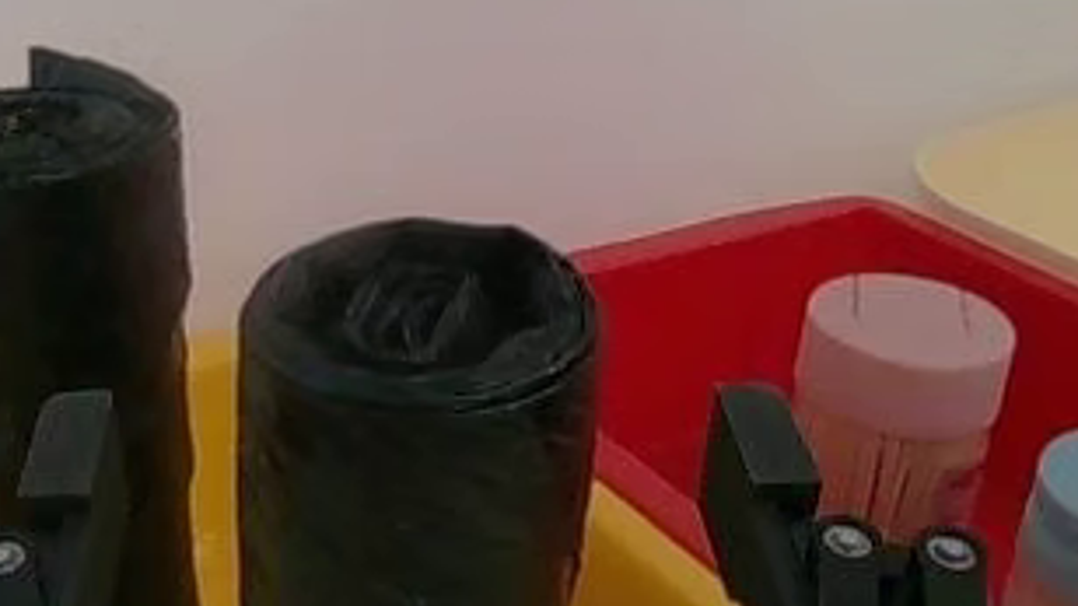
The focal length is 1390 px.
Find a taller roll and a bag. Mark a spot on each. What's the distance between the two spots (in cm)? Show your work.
Taller roll: at (36, 338), depth ≈ 20.3 cm
Bag: at (414, 509), depth ≈ 14.9 cm
Difference across the image ≈ 5.8 cm
Depth difference = 20.3 − 14.9 = 5.4 cm
Total distance = √(difference across the image² + depth difference²) = √(5.8² + 5.4²) = 7.9 cm
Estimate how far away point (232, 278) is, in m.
0.43
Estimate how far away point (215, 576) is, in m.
0.36
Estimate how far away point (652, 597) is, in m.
0.27
